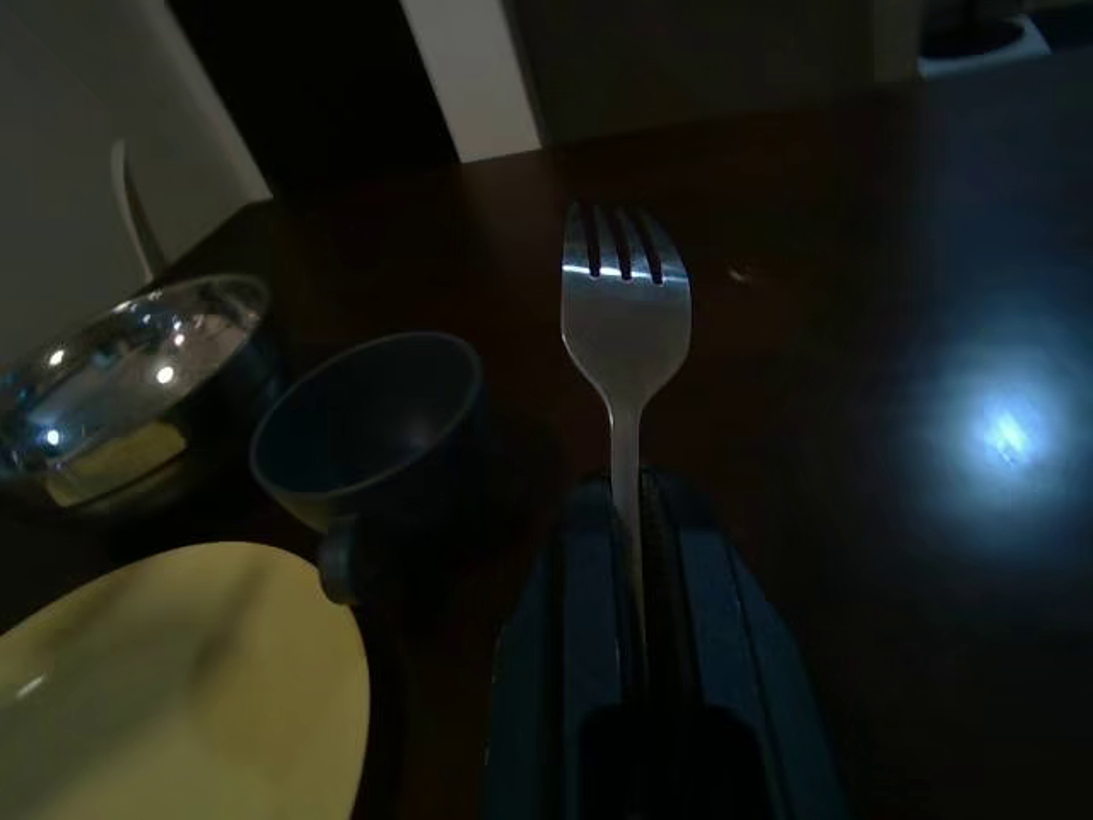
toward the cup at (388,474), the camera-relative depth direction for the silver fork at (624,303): farther
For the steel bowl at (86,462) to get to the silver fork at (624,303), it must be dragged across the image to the right.
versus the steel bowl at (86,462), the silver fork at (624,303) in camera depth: closer
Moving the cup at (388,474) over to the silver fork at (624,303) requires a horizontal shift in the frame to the right.
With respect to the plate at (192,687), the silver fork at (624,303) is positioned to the right in the frame.
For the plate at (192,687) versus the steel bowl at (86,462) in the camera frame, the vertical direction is down.
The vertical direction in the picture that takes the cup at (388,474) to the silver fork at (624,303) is up.
